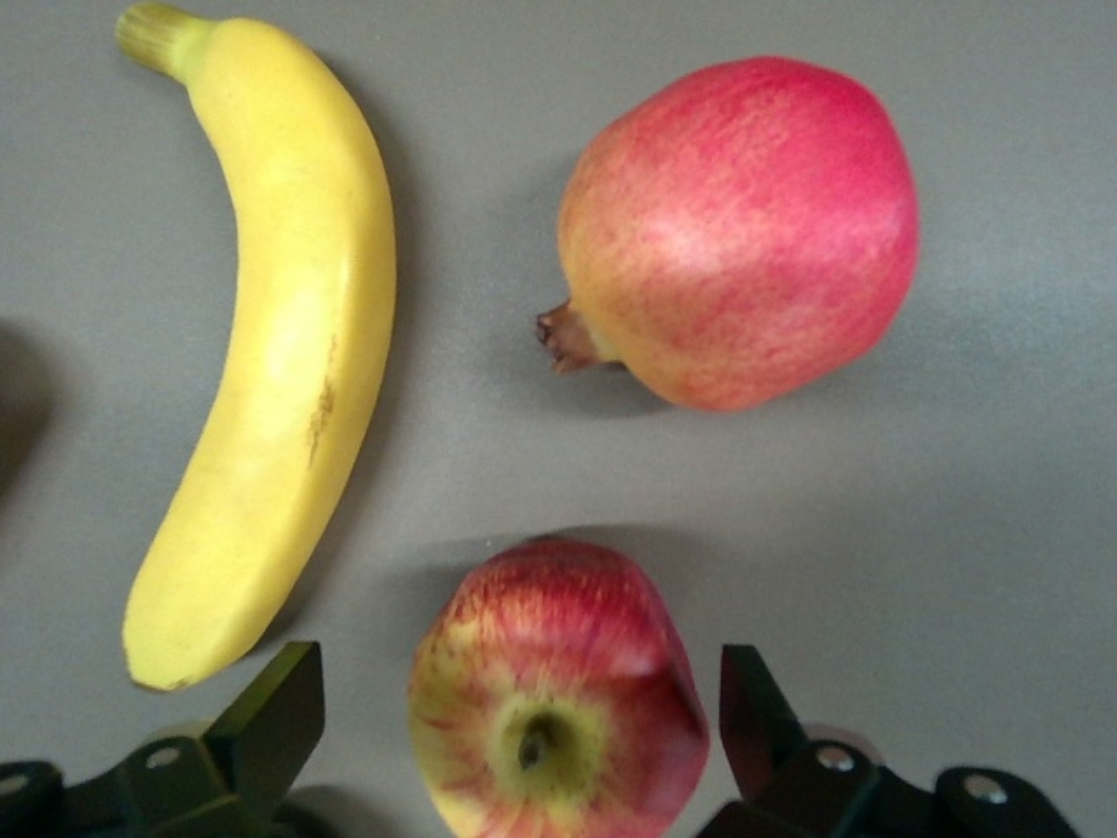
Am I right that the evenly pinkish-red round fruit at <739, 219> is wider than 0.1 meters?
=> No
Which one is more in the foreground, the yellow banana at <292, 140> or the evenly pinkish-red round fruit at <739, 219>?
=> The evenly pinkish-red round fruit
